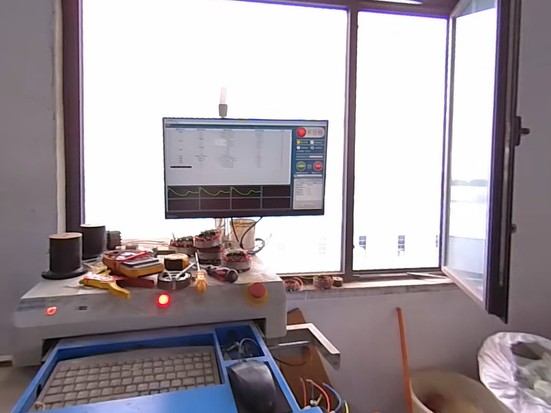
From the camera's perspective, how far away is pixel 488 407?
5.213 ft

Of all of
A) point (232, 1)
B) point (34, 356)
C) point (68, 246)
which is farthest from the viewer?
point (232, 1)

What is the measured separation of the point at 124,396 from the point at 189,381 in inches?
4.27

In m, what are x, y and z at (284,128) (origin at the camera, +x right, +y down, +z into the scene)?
(0.023, -0.230, 0.894)

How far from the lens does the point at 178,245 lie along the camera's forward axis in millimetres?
990

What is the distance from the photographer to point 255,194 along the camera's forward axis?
3.013ft

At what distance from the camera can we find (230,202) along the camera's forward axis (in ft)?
2.984

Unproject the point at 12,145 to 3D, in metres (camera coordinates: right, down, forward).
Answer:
(-1.439, -0.333, 1.531)

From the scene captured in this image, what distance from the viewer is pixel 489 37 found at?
137.5 centimetres

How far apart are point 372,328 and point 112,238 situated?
1291mm

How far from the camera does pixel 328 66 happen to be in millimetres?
1648

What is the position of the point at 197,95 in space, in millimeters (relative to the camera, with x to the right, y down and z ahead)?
(-449, -640, 1684)

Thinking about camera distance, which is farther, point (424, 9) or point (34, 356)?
point (424, 9)

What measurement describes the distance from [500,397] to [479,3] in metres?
1.653

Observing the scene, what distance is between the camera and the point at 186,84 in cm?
164.1

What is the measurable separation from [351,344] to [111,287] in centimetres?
126.2

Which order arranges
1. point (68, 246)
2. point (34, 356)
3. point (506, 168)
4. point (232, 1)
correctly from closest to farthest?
point (34, 356)
point (68, 246)
point (506, 168)
point (232, 1)

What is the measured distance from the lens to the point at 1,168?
1467 millimetres

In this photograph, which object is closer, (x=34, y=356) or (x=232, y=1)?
(x=34, y=356)

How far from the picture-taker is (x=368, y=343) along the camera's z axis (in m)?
1.600

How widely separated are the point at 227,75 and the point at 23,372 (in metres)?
1.564

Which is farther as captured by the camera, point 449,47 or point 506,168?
point 449,47

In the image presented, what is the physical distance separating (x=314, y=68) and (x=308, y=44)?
0.147 meters
